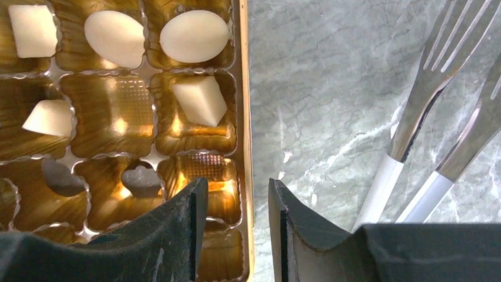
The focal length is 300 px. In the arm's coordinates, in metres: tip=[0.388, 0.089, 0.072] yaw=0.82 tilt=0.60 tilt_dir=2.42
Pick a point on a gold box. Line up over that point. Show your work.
Gold box: pixel (42, 184)
Going straight down, the gripper lands at: (238, 184)
Gap right in the picture ≈ -0.117 m
Gap up in the picture ≈ -0.008 m
Picture right, in the arm's axes = (cos(yaw), sin(yaw)) = (cos(0.82), sin(0.82)) = (0.682, 0.731)
Picture up, in the arm's axes = (-sin(yaw), cos(yaw)) = (-0.731, 0.682)
Move = gap right × picture right + gap up × picture up = -0.117 × (0.682, 0.731) + (-0.008) × (-0.731, 0.682) = (-0.074, -0.091) m
Target = tip + move = (0.388, 0.089) + (-0.074, -0.091) = (0.314, -0.002) m
Length of the move = √((-0.074)² + (-0.091)²) = 0.117 m
Lined up already (within 0.02 m)? 0.117 ≥ 0.02, so no
